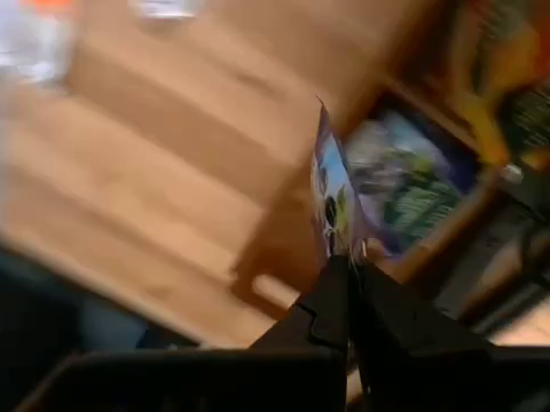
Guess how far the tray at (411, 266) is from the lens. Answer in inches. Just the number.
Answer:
10.2
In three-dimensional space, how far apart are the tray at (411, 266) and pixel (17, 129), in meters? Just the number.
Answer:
0.310
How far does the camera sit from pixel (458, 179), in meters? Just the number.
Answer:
0.164
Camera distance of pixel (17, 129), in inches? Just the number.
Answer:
11.9
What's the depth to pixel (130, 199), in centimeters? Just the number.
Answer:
30.7
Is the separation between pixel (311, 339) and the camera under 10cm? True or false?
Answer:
true
